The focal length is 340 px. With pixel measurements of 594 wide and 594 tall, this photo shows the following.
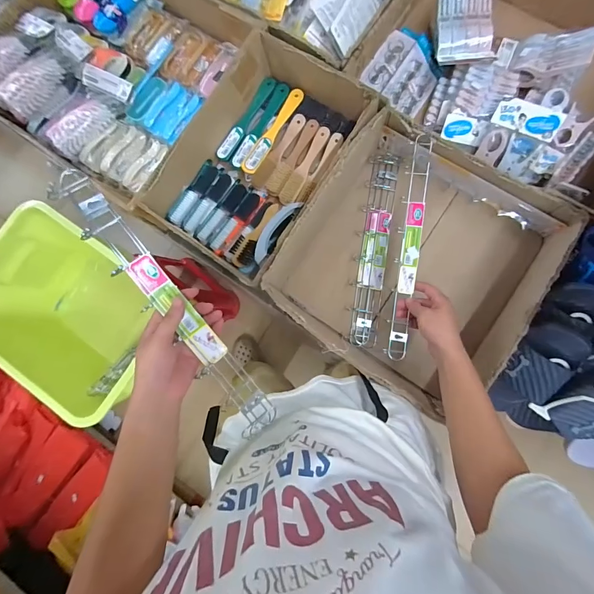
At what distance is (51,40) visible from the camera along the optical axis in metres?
0.77

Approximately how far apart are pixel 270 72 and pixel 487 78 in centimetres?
47.8

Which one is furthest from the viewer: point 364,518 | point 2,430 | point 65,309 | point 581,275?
point 2,430

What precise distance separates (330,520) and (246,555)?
76 mm

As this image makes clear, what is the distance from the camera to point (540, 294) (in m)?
0.56

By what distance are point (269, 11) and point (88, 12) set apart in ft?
1.50

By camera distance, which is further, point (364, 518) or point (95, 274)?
point (95, 274)

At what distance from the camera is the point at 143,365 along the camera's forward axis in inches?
16.62

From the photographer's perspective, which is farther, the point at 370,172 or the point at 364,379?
the point at 370,172

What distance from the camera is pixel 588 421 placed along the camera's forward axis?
544mm

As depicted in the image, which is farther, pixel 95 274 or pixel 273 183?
pixel 95 274

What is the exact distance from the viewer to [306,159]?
753 mm

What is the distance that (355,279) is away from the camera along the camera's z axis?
29.10 inches

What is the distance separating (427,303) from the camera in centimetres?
58.4

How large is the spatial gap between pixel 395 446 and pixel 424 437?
9.3cm

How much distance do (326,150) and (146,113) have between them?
44.8cm

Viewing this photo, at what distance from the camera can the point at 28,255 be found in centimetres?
96.7

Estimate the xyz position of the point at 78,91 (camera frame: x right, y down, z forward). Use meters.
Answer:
(-0.524, -0.496, 0.813)

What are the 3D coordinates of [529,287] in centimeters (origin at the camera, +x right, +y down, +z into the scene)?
(44.6, -1.9, 62.4)

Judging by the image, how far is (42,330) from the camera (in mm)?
1094

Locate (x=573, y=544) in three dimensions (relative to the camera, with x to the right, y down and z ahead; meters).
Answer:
(0.233, 0.207, 0.282)

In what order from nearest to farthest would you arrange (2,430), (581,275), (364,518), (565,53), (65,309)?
(364,518)
(581,275)
(565,53)
(65,309)
(2,430)

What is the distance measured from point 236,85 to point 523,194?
2.047 ft
